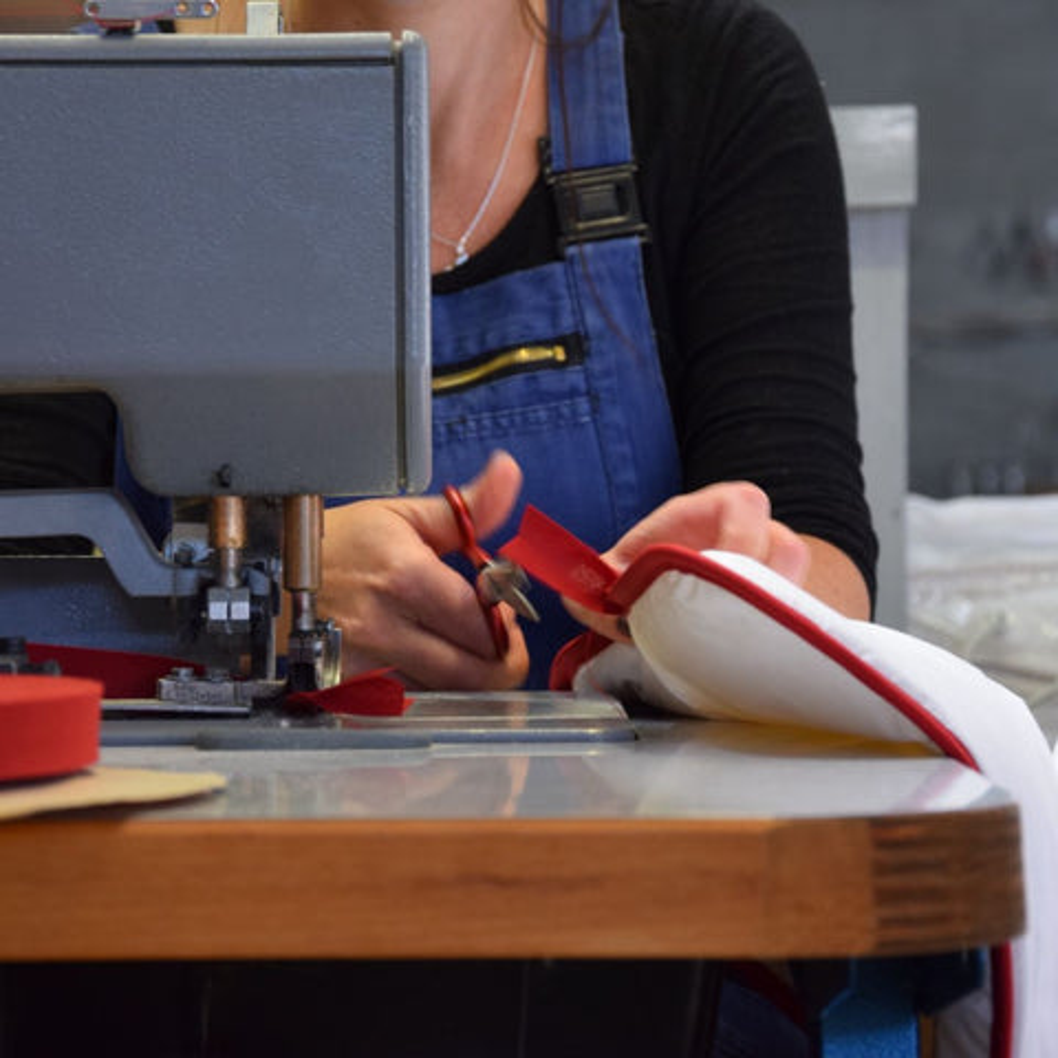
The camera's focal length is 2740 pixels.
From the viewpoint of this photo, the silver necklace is 5 feet away.
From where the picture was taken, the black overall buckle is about 5 feet away.
